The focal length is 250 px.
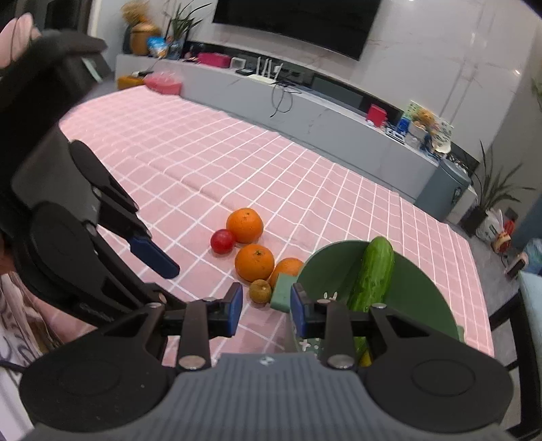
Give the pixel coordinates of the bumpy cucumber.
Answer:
(374, 275)

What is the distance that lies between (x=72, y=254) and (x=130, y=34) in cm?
267.7

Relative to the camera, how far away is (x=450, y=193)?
4.038 ft

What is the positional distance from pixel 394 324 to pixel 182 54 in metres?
2.533

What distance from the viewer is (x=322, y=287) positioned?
0.894 feet

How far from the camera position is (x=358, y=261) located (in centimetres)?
26.2

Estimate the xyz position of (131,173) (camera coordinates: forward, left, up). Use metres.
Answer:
(0.366, 0.222, 0.089)

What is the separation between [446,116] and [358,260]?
1825 millimetres

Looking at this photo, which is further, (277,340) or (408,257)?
(408,257)

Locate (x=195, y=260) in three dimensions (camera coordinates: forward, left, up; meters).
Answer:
(0.286, 0.084, -0.037)

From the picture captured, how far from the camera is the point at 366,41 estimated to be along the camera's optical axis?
1.259 m

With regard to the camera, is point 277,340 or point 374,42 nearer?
point 277,340

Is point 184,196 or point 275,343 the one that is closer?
point 275,343

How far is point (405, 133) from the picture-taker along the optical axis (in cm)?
154.9

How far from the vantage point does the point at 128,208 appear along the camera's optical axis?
0.578ft

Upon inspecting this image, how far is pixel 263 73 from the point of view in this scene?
168.3 centimetres

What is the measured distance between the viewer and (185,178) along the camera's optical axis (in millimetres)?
387

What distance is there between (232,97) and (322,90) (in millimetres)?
674
